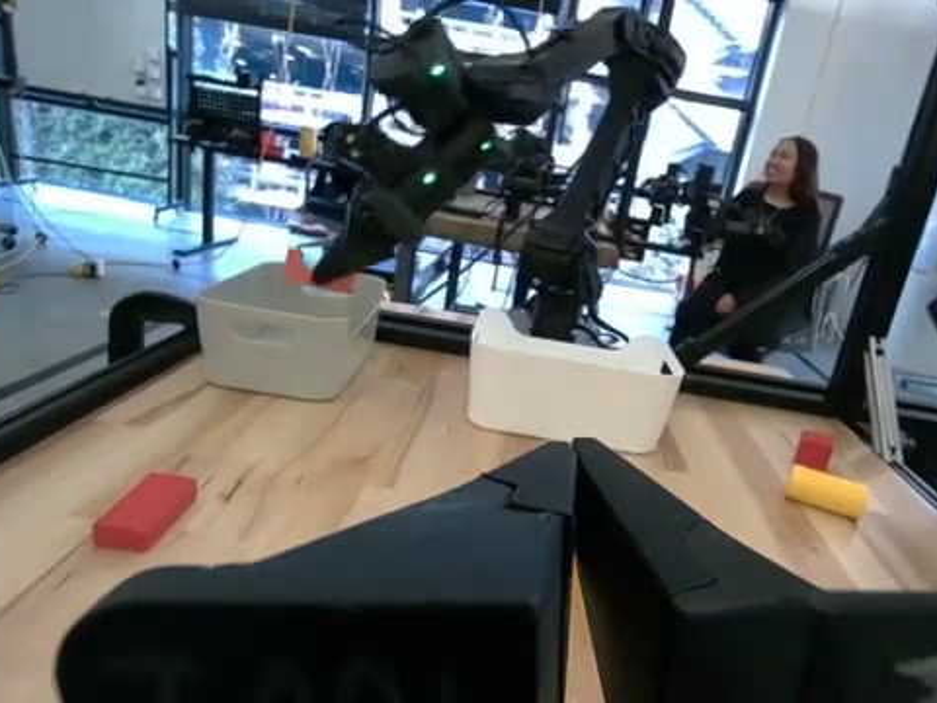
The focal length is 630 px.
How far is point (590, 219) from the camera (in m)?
0.724
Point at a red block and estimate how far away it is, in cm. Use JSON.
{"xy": [141, 516], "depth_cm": 37.3}
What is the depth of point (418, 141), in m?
0.557
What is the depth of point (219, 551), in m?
0.377
